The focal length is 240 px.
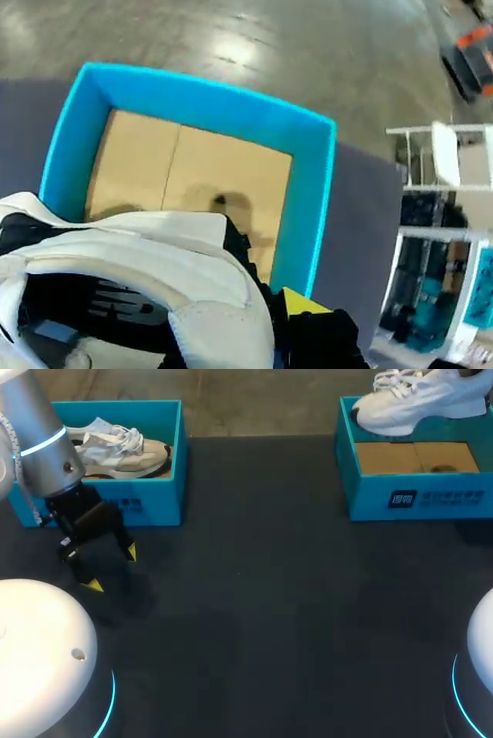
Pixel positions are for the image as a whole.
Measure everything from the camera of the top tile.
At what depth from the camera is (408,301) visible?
102.6 centimetres

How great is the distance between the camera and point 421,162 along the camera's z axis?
5.068ft

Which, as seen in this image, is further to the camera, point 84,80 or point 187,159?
point 187,159

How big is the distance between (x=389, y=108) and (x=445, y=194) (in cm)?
81.9

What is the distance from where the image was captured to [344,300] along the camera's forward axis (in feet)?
1.440

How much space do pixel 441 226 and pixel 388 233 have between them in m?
1.161

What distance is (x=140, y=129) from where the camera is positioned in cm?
38.3

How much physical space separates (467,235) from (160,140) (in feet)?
4.356

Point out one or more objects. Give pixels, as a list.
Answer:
- white shoe (115, 298)

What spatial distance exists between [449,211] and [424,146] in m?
0.654

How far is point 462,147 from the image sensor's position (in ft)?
5.082

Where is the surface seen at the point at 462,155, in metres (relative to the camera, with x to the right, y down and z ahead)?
(1.954, -0.320, 1.481)

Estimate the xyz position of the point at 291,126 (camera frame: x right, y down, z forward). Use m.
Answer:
(0.066, -0.087, 0.340)

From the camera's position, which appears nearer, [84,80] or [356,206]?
[84,80]

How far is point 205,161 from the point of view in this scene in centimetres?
40.5

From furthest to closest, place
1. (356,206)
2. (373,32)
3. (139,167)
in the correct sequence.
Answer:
1. (373,32)
2. (356,206)
3. (139,167)

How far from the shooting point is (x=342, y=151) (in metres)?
0.478

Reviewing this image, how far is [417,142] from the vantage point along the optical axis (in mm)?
1572
